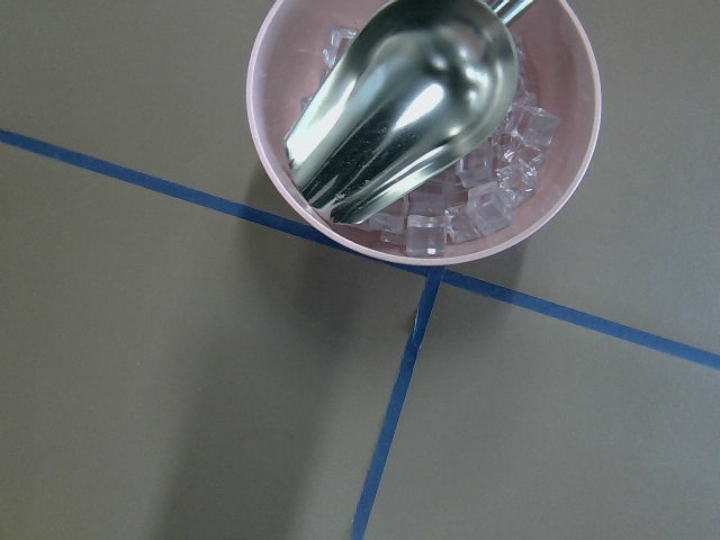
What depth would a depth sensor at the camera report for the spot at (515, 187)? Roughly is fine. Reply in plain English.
The range from the camera to the spot at (515, 187) is 335mm.
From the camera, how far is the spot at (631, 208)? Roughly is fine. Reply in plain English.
The spot at (631, 208) appears at a camera distance of 386mm.
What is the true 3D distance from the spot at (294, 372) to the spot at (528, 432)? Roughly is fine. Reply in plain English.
A straight line from the spot at (294, 372) to the spot at (528, 432) would be 168mm long.
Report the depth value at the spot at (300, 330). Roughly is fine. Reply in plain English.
The camera sees the spot at (300, 330) at a depth of 369mm.
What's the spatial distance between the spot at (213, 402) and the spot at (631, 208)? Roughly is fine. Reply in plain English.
The spot at (631, 208) lies at a distance from the spot at (213, 402) of about 334mm.
